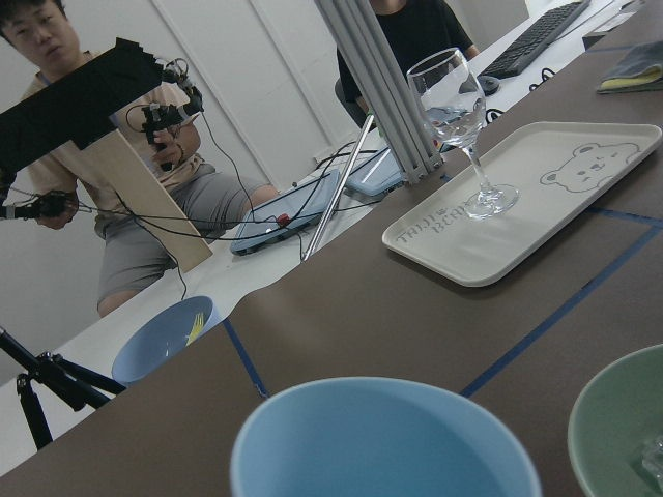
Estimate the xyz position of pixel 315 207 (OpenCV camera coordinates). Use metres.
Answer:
(-0.039, -0.102, 1.123)

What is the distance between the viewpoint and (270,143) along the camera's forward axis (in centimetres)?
266.4

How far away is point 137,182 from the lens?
3.911 feet

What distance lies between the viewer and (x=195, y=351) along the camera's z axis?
2.260ft

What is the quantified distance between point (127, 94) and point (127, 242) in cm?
54.8

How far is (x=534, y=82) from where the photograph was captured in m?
1.171

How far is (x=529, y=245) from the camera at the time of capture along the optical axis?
1.622 ft

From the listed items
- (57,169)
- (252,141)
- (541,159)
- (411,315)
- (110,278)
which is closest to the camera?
(411,315)

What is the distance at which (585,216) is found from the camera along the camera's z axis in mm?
511

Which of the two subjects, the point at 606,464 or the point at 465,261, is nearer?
the point at 606,464

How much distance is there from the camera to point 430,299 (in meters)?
0.528

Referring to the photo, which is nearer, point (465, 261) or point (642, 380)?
point (642, 380)

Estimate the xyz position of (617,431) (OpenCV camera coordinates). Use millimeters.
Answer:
(174, 109, 291)

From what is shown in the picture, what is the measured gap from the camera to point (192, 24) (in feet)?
7.731

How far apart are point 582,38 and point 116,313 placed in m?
1.351

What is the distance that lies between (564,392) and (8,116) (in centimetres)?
118.4

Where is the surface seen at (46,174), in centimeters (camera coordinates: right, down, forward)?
(-93.6, -25.2, 157.5)

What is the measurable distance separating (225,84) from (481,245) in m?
2.233

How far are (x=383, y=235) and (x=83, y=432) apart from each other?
0.493m

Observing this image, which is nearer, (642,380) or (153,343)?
(642,380)

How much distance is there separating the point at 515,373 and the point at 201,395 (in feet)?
1.234

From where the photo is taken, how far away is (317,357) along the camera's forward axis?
0.542 m

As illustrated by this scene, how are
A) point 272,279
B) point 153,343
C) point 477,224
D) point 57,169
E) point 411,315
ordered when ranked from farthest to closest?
point 57,169 > point 272,279 > point 153,343 > point 477,224 > point 411,315
